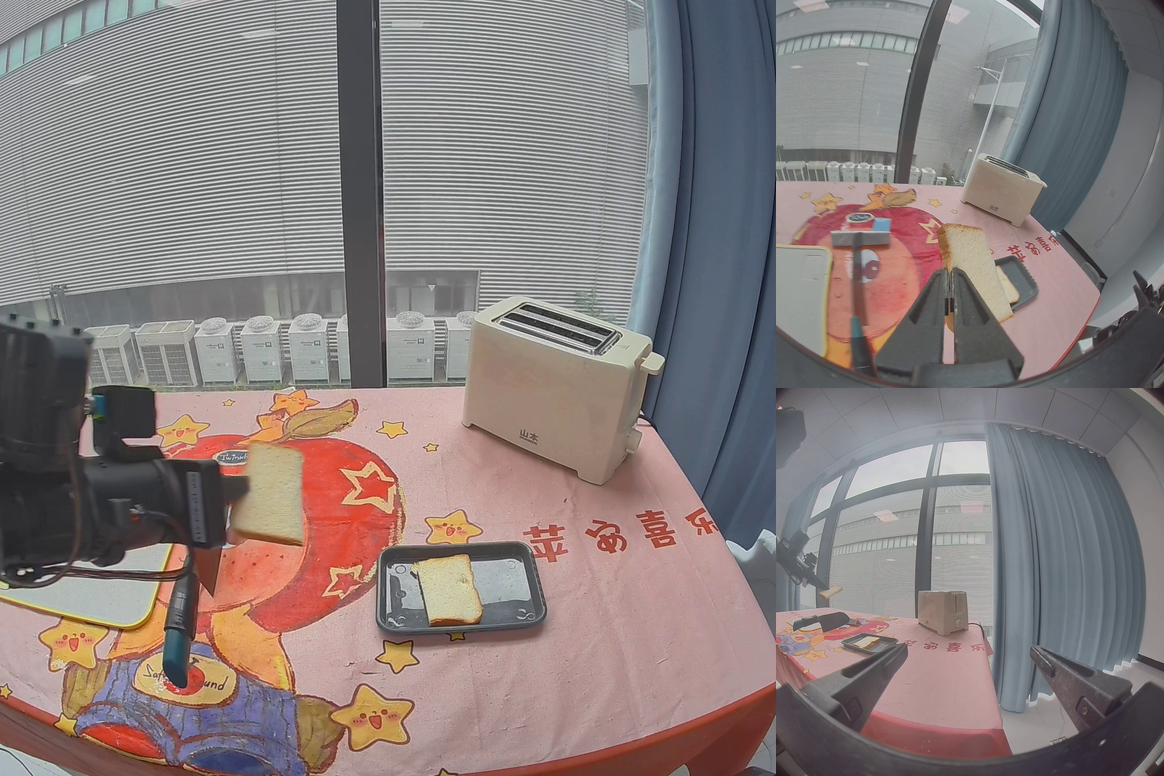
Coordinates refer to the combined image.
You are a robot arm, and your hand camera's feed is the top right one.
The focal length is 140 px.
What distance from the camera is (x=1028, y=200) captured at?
0.438 meters

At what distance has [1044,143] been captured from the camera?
2.523 ft

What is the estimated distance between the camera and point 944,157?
2.823 feet

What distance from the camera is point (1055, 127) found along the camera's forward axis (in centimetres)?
72.7

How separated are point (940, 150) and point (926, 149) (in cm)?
8.4

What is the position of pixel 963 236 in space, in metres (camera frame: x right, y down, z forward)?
(-0.004, 0.030, 0.099)

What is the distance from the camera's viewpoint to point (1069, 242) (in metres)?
1.810

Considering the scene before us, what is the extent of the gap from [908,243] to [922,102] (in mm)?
614

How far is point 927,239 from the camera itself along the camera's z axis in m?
0.305

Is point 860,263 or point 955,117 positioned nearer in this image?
point 860,263

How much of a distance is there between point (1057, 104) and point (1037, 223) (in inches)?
25.93

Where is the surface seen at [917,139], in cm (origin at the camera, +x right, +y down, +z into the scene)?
(-27.6, -30.0, 71.9)

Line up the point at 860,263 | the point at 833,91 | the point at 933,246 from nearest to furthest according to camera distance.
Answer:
the point at 860,263, the point at 933,246, the point at 833,91

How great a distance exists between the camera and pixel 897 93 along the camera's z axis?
0.598 metres

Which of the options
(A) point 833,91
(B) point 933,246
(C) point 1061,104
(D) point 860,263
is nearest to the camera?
(D) point 860,263

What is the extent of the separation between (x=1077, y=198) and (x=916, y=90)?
6.219 feet

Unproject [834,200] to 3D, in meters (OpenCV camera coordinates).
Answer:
(-0.362, 0.016, 0.278)

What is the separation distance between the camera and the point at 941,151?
0.826 m

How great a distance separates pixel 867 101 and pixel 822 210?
0.633 m

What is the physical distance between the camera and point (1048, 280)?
313 mm

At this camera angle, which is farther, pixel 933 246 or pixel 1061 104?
pixel 1061 104

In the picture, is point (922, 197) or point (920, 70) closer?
point (922, 197)

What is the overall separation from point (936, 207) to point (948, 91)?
62.4 centimetres
